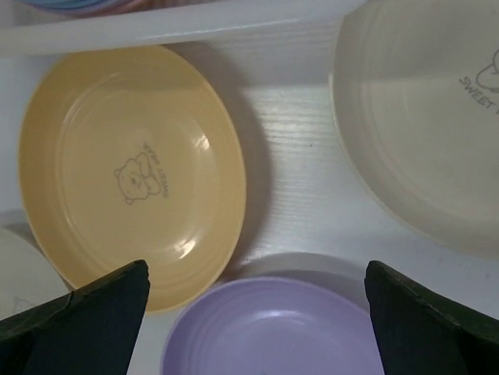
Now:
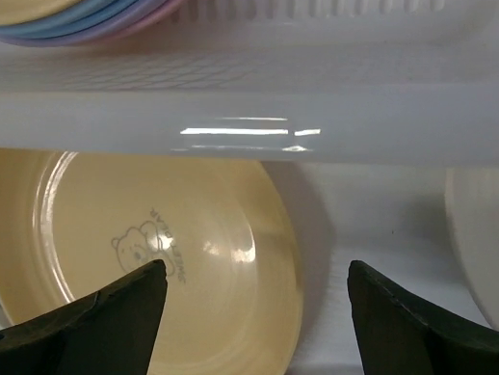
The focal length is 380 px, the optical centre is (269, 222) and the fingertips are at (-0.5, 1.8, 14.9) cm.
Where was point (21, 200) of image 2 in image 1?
[50, 139]
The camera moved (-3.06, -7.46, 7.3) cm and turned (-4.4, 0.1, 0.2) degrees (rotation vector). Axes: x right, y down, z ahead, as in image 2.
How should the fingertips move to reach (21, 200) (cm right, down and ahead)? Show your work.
Match in image 1: (50, 139)
Lens distortion: small
Corrected for the turn = (50, 139) rotated by (4.4, -0.1, -0.2) degrees = (44, 109)
Shift in y = 109 - 200 = -91 px
Pixels from centre = 109 - 222 = -113 px
Depth = (focal length * move down - pixels from centre * move ahead) / shift = (380 * (-7.46) - (-113) * 7.3) / (-91) = (-2834.8 - (-824.9)) / (-91) = -2009.9 / (-91) = 22.1 cm
Right of the camera = (x - centre x) * depth / focal length = (21 - 269) * 22.1 / 380 = -14.4 cm
Down from the camera = (y - centre y) * depth / focal length = (200 - 222) * 22.1 / 380 = -1.3 cm
From the fingertips = (right, down, depth) - fingertips = (-14.4, -1.3, 22.1) - (-0.5, 1.8, 14.9) = (-13.9, -3.1, 7.2) cm
Would closing now pinch that exact spot? no
